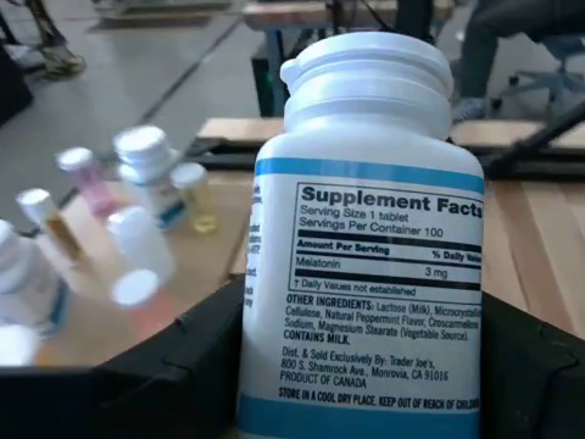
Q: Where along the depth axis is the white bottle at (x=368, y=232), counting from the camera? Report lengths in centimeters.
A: Roughly 6.8 centimeters from the viewpoint.
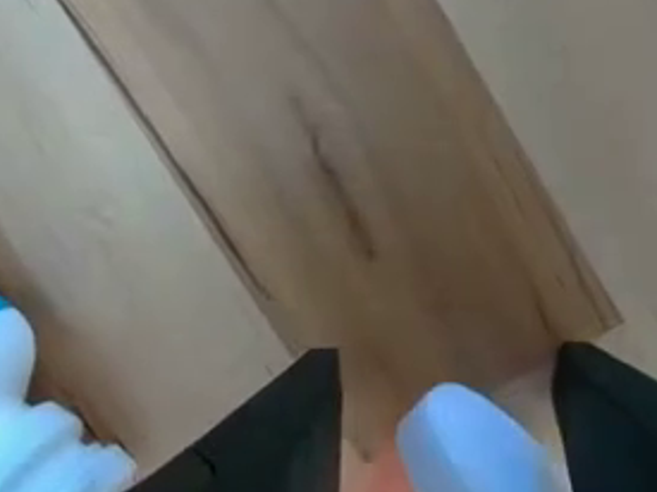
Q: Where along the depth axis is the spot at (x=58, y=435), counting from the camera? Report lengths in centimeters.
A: Roughly 10.5 centimeters from the viewpoint.
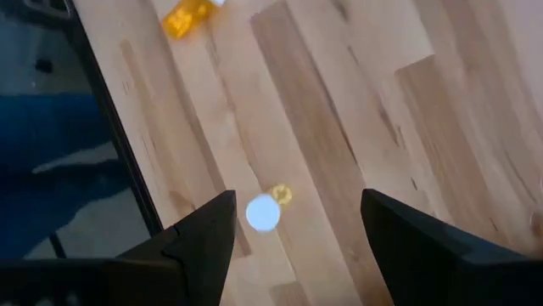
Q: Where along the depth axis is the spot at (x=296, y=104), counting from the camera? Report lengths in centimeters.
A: Roughly 25.5 centimeters from the viewpoint.
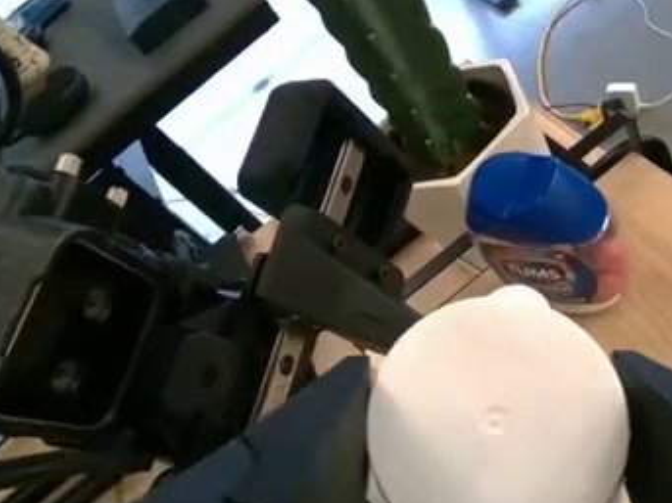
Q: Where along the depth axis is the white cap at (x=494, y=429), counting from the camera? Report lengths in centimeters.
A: Roughly 8.8 centimeters from the viewpoint.
